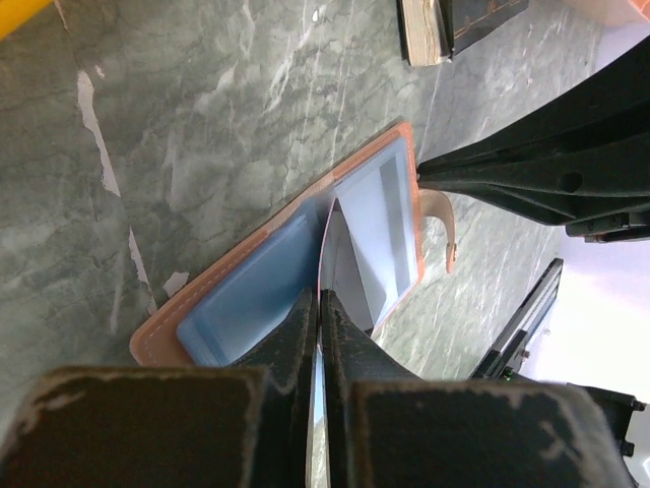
[request] From where this photo was taken, how far away is the spot at (148, 312)? Measure in centimetres. Format: JSON
[reply] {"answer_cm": 12.3}
[request] Work out which of the spot at (237, 144) and the spot at (513, 354) is closer to the camera. Format: JSON
[reply] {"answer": "spot at (237, 144)"}
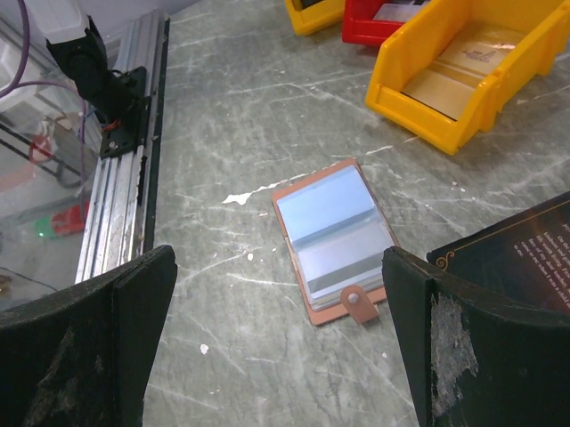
[request] From where this photo was taken, how far away is the spot at (202, 180)? Measure in centimetres. Format: JSON
[reply] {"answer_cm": 47.2}
[request] Work out which of the spot at (187, 138) and the spot at (210, 352) is closer to the camera. Format: JSON
[reply] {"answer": "spot at (210, 352)"}
